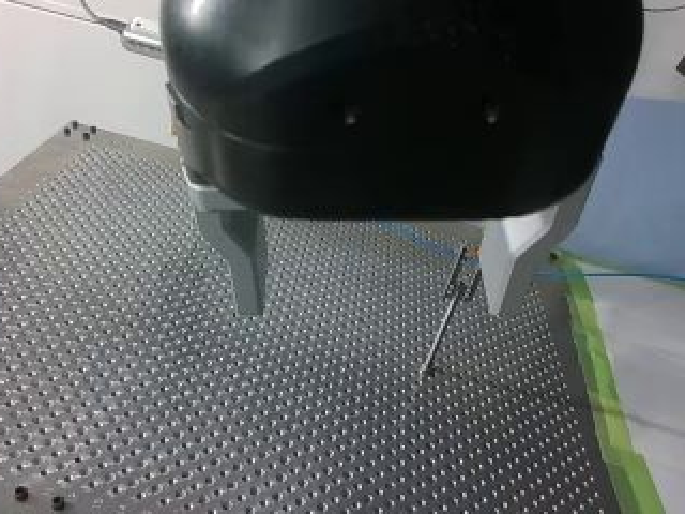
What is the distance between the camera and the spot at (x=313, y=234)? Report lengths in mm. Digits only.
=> 942
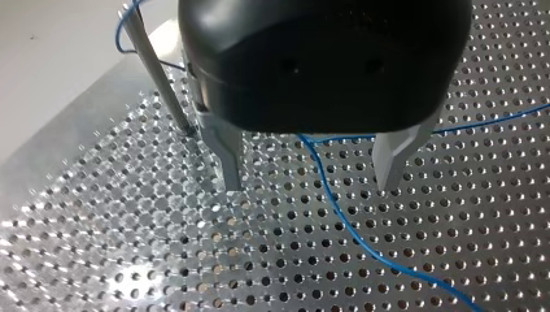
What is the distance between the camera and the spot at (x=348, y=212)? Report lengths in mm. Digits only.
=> 360
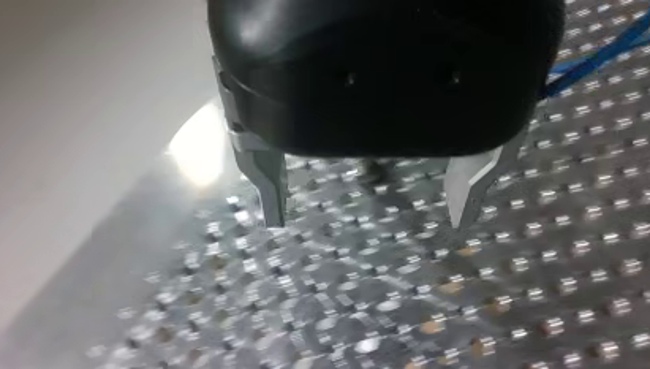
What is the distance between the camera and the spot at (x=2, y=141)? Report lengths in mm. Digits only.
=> 300
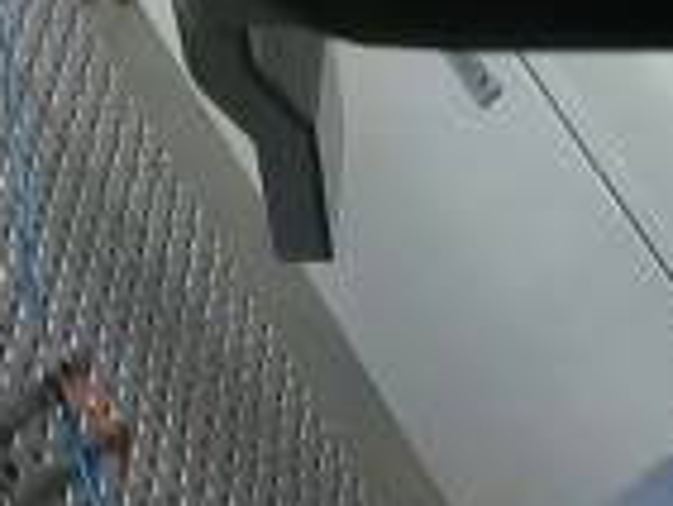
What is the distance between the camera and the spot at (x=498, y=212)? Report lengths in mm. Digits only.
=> 1264
